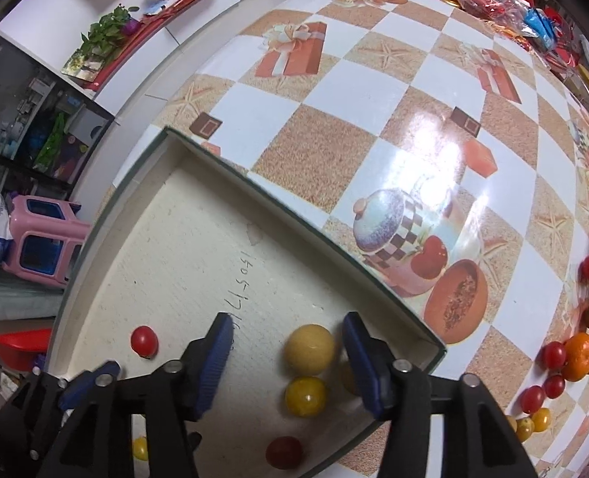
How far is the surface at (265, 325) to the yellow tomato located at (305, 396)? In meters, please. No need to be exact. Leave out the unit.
0.05
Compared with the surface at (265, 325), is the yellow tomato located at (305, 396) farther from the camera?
nope
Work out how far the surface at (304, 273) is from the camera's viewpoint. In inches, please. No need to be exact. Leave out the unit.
5
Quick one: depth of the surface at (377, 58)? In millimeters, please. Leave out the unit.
168
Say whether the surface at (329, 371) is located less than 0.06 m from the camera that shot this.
nope
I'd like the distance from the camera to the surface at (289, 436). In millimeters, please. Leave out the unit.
120
